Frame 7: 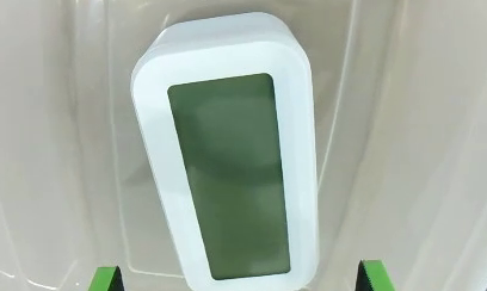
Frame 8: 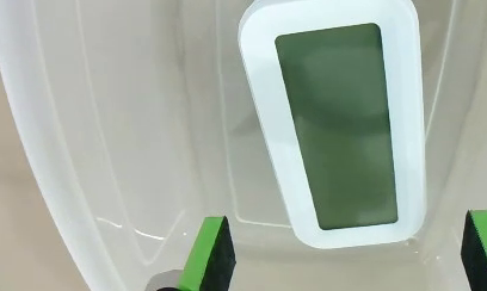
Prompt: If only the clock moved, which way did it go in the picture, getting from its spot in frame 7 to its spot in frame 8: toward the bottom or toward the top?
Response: Toward the top.

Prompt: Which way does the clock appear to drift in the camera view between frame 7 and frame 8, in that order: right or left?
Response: Right.

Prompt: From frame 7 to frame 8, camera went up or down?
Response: Down.

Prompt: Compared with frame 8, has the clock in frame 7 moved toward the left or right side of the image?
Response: Left.

